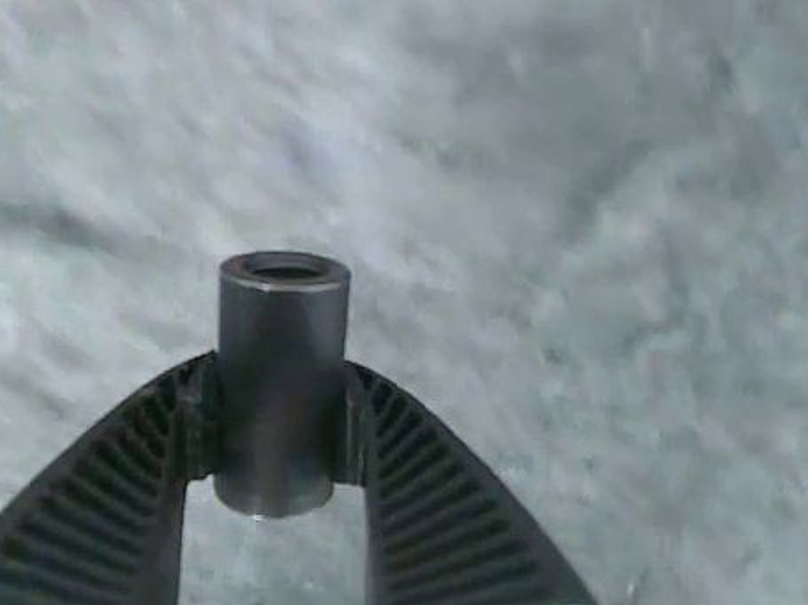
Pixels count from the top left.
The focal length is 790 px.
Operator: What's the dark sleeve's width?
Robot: Close to 0.7 in.
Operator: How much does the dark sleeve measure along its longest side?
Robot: 1.6 in.
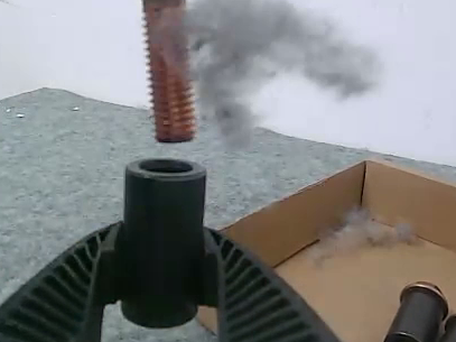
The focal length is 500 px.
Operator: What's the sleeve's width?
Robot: Close to 0.8 in.
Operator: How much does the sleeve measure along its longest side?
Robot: 1.5 in.
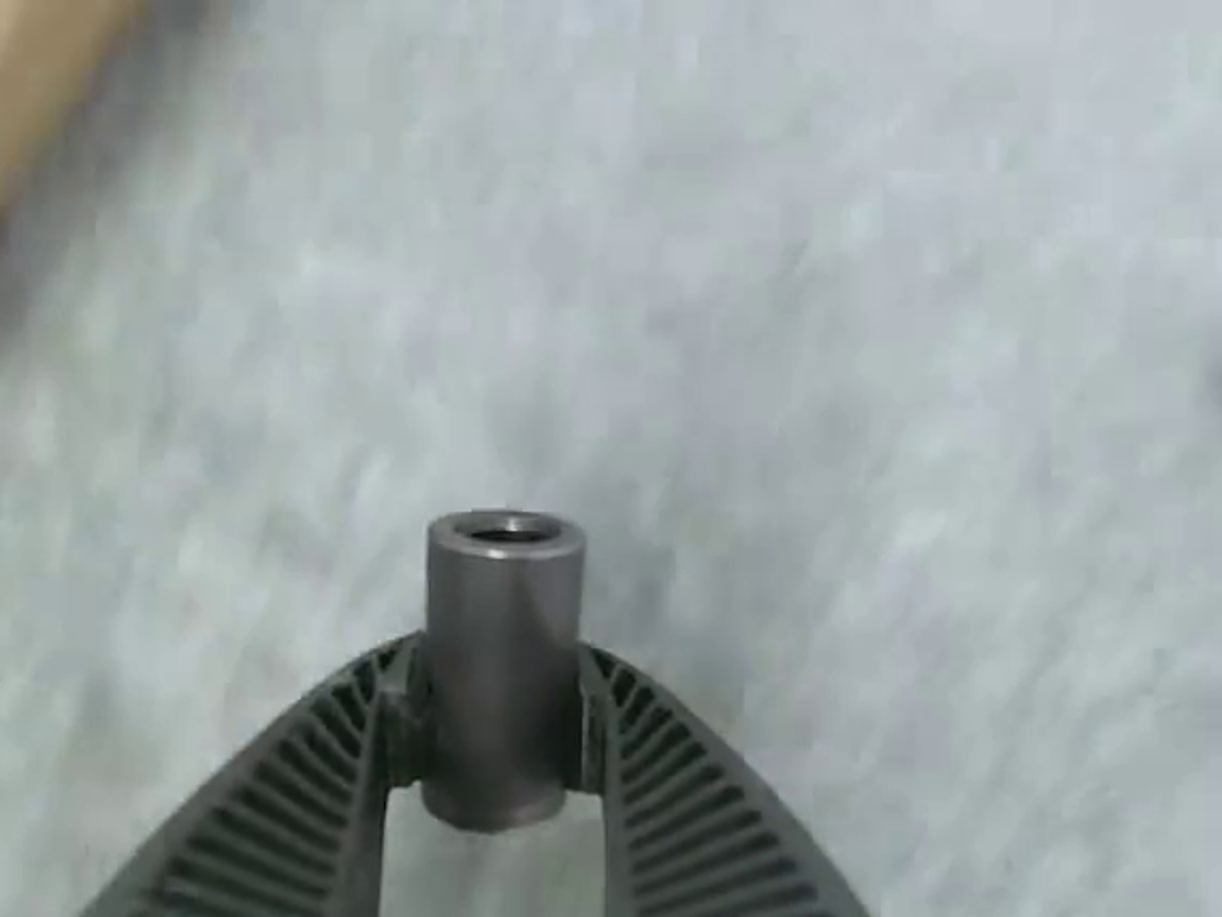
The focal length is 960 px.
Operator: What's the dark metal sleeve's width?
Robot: Close to 0.7 in.
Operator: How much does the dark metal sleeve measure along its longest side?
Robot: 1.6 in.
